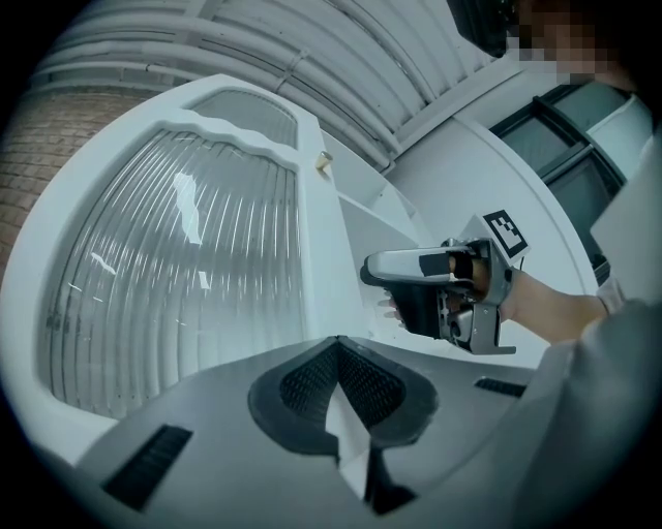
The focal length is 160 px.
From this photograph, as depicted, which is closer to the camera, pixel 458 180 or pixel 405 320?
pixel 405 320

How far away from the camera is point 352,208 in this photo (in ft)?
0.950

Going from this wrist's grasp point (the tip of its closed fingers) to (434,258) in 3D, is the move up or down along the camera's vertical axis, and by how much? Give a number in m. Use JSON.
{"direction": "up", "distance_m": 0.057}

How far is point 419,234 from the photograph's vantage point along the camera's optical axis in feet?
2.383

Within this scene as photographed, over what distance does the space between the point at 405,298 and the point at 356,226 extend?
0.222 m

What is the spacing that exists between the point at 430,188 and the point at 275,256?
4.288 ft

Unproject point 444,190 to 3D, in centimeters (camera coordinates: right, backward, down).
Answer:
(80.0, -93.2, -52.4)

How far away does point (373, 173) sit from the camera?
0.550 metres

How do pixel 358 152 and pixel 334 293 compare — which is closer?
pixel 334 293

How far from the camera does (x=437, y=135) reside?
0.972 m

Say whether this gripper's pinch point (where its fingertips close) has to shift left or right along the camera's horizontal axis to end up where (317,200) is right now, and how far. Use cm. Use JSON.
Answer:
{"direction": "left", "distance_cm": 2.7}

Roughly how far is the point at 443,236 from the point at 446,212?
175mm

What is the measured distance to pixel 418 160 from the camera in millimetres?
1112

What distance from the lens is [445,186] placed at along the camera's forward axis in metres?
0.928

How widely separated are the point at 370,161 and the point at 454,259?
1.274 meters

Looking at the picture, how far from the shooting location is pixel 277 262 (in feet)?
0.473

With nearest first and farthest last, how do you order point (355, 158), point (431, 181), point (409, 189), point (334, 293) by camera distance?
1. point (334, 293)
2. point (355, 158)
3. point (431, 181)
4. point (409, 189)

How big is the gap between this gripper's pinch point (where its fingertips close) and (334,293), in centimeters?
4.0

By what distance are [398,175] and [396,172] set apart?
54 mm

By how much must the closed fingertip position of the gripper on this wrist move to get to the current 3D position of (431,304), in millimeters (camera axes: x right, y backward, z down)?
(97, -38, -9)

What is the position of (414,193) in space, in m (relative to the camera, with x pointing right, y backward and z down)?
(0.651, -1.120, -0.559)

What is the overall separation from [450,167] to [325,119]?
949mm

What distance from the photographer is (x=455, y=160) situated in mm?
865

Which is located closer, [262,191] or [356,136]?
[262,191]

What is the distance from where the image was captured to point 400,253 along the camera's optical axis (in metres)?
0.130

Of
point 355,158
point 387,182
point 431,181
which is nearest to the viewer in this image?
point 355,158

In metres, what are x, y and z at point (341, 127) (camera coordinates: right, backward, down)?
(0.052, -0.810, -0.864)
